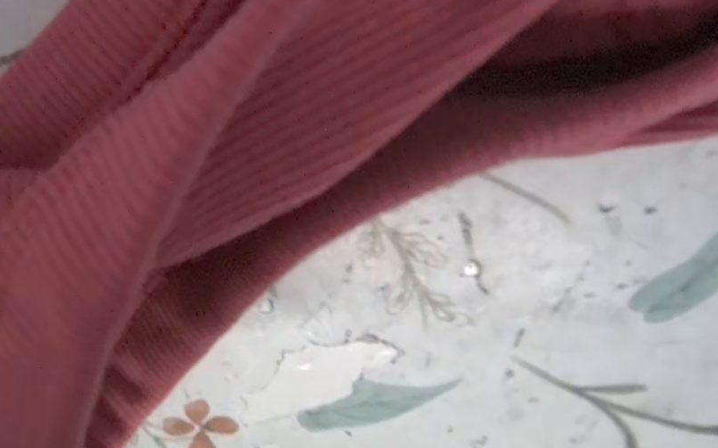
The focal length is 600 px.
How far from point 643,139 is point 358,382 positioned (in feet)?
0.20

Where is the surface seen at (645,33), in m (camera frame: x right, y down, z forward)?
(0.036, -0.025, 0.098)

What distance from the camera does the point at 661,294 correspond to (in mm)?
127

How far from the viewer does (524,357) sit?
13.0 centimetres

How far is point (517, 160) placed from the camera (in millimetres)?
100

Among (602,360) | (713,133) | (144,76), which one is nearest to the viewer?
(144,76)

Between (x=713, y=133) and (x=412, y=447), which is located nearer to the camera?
(x=713, y=133)

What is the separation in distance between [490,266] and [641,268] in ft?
0.08

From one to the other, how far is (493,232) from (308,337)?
1.45 inches

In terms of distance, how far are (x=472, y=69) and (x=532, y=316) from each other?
48 millimetres

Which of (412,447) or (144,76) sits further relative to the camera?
(412,447)

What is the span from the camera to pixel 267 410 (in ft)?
0.42

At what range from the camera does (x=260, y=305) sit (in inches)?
4.52

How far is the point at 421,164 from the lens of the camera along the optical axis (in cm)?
9.7

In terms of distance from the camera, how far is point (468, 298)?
0.12m

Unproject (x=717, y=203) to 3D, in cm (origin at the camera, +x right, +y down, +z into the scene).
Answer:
(5.3, -0.4, 12.0)

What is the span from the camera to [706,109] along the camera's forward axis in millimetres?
105

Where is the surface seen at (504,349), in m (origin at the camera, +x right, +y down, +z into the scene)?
(0.024, 0.021, 0.128)

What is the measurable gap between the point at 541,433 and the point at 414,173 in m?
0.07

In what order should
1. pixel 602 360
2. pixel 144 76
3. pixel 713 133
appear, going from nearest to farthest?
pixel 144 76 → pixel 713 133 → pixel 602 360

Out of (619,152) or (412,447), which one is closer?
(619,152)

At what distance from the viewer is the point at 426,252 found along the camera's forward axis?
0.12 metres

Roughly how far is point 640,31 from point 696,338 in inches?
2.31
